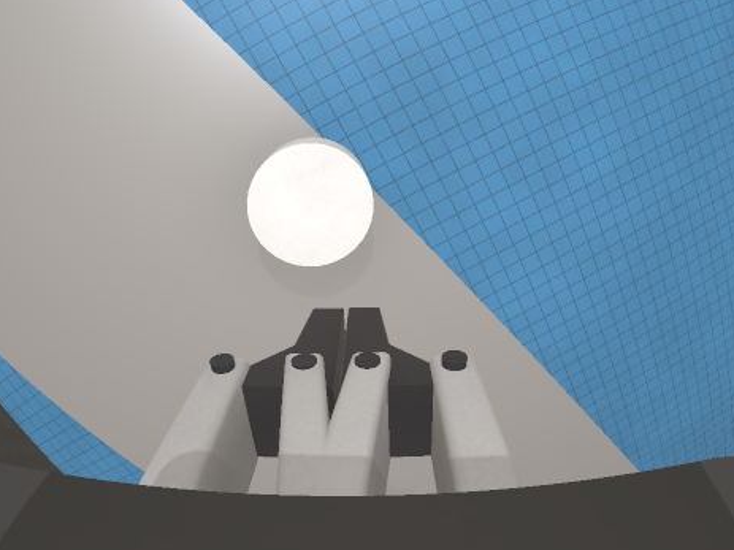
[request] Where along the depth axis is the cap near (309, 202), counting from the camera?
a. 13 cm b. 19 cm c. 29 cm
[reply] b. 19 cm
[request] Give the 3D distance separating the cap near (309, 202) and the point at (162, 281).
a. 4 cm b. 8 cm
[reply] b. 8 cm
[request] Next: depth of the point at (470, 320) minus depth of the point at (217, 121).
a. 4 cm b. 13 cm c. 22 cm d. 7 cm
[reply] a. 4 cm
[request] Could you estimate how far the point at (665, 24) is from the camera?
a. 11 cm b. 20 cm
[reply] b. 20 cm
[request] Determine whether the point at (444, 15) or the point at (162, 281) is closer to the camera.
a. the point at (444, 15) b. the point at (162, 281)
[reply] a. the point at (444, 15)
[request] I need to know: is the point at (596, 68) over 30 cm from the camera?
a. No b. Yes
[reply] a. No
[request] is the camera less than 10 cm away from the point at (672, 8)
a. Yes b. No
[reply] b. No
